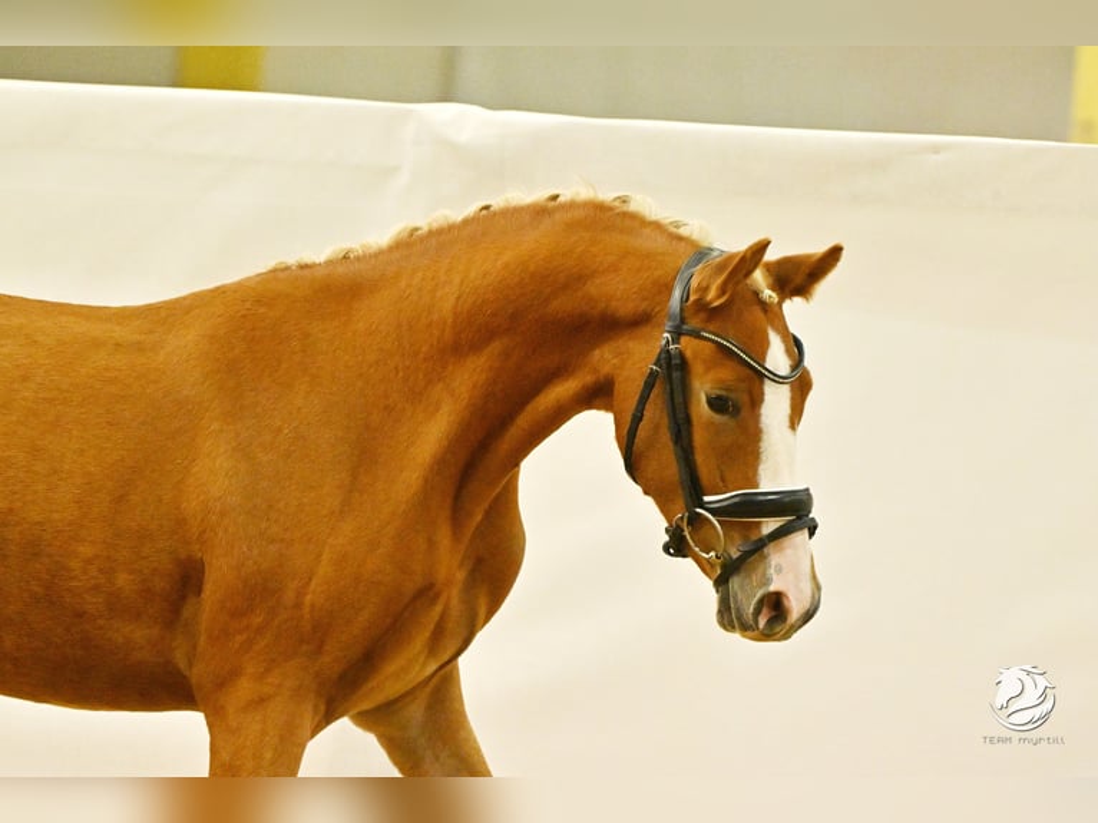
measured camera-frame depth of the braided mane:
3.18 m
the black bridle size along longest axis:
0.46 m
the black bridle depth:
2.97 m
